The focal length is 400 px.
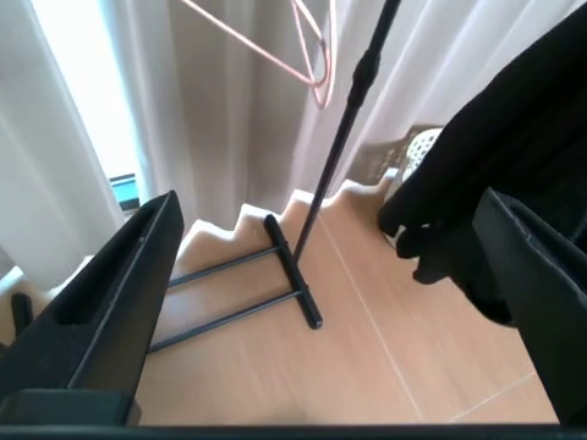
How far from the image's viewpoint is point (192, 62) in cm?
72.3

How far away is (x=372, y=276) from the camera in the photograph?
1318 mm

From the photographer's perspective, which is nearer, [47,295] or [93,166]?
[93,166]

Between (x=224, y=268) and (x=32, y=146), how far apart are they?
65.1 centimetres

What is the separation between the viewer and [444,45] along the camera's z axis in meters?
0.928

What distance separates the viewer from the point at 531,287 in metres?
0.129

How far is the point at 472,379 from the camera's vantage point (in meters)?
1.184

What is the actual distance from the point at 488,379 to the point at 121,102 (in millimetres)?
1234

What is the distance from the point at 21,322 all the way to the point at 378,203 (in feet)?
3.842

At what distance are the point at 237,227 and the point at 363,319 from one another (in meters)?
0.499

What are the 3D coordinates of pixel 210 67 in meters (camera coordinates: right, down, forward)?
(-0.151, -0.281, 0.737)

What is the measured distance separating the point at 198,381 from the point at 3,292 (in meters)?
0.590

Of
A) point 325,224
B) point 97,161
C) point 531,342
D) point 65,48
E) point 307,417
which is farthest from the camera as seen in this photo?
point 325,224

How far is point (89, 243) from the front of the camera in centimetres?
106.2

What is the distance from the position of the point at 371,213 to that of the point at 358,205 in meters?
0.052

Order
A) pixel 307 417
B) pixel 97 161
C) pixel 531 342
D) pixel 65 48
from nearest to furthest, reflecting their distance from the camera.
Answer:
pixel 531 342, pixel 65 48, pixel 97 161, pixel 307 417

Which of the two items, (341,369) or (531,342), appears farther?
(341,369)

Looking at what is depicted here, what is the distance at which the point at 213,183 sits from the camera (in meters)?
1.067

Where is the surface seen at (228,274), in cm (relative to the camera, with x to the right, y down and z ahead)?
(-20.0, 16.8, 123.9)

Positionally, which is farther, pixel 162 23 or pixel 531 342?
pixel 162 23

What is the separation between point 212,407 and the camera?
104.1 cm

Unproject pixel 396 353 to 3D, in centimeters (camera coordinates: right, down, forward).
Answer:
(31.4, 40.5, 119.3)

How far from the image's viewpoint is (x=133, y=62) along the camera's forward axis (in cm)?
61.3
